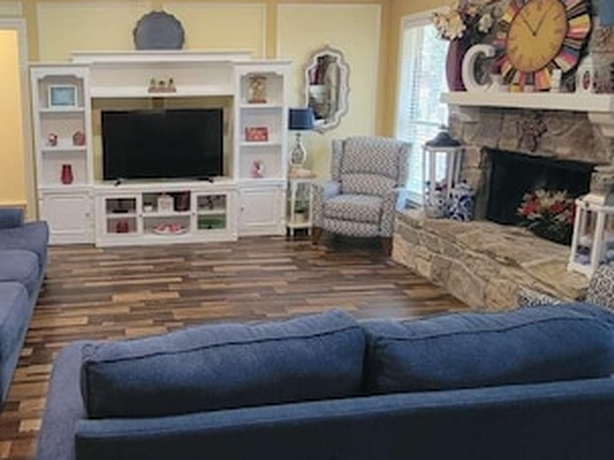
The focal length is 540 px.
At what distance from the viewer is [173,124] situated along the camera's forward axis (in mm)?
5175

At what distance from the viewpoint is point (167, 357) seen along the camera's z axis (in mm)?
1437

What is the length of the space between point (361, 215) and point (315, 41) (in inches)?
79.1

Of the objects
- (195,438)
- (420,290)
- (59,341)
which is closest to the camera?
(195,438)

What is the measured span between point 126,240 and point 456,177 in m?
3.03

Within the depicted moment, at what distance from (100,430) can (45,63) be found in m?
4.34

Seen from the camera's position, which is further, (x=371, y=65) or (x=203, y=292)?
(x=371, y=65)

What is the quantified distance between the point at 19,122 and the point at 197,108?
8.60 feet

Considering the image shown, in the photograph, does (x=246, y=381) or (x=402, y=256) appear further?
(x=402, y=256)

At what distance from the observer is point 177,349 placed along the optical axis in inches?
57.9

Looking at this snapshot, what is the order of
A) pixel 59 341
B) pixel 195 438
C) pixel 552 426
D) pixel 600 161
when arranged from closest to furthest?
1. pixel 195 438
2. pixel 552 426
3. pixel 59 341
4. pixel 600 161

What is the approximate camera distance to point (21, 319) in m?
2.67

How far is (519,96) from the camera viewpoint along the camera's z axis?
408 cm

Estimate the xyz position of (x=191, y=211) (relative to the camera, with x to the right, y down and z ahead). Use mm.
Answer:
(-1167, -181, 5334)

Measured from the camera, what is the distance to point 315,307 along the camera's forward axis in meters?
4.08

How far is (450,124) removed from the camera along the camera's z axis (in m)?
5.07

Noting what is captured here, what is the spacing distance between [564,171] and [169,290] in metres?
2.97

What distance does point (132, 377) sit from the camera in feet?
4.51

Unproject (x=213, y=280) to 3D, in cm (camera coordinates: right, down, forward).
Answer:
(-77, 40, 439)

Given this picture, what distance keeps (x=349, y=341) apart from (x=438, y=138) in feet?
11.7

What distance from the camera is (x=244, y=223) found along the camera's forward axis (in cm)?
560

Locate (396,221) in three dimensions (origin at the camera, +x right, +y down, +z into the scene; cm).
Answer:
(73, -9, 522)

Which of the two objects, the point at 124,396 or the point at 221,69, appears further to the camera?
the point at 221,69
